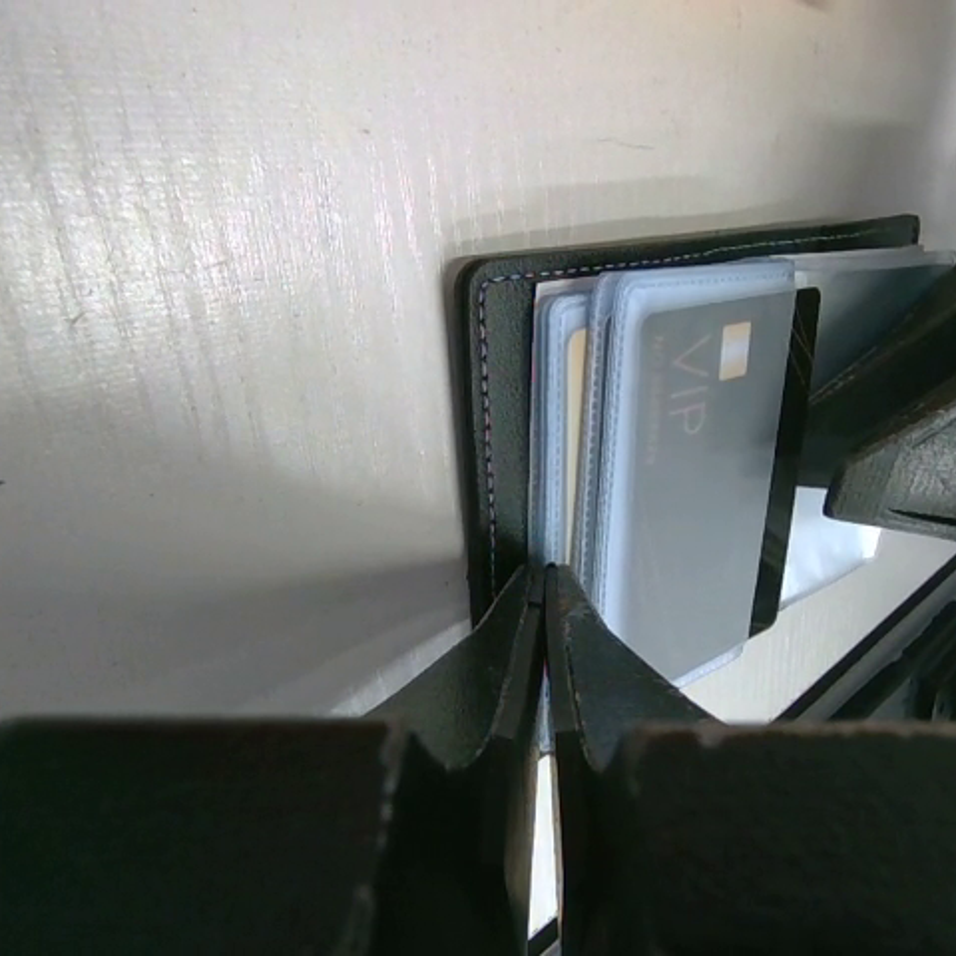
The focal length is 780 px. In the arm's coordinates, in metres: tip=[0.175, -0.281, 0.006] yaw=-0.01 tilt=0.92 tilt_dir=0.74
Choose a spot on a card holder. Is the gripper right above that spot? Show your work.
Card holder: pixel (492, 287)
Going straight down, the gripper lands at: (528, 575)
Offset right in the picture ≈ -0.012 m
Offset up in the picture ≈ 0.055 m
Picture right, in the arm's axes = (cos(yaw), sin(yaw)) = (cos(-0.01), sin(-0.01)) = (1.000, -0.010)
Picture up, in the arm's axes = (-sin(yaw), cos(yaw)) = (0.010, 1.000)
Move = offset right × picture right + offset up × picture up = -0.012 × (1.000, -0.010) + 0.055 × (0.010, 1.000) = (-0.011, 0.055) m
Target = tip + move = (0.175, -0.281) + (-0.011, 0.055) = (0.164, -0.226) m
Distance to move = √((-0.011)² + 0.055²) = 0.056 m
Lined up (within 0.02 m)? 0.056 ≥ 0.02, so no
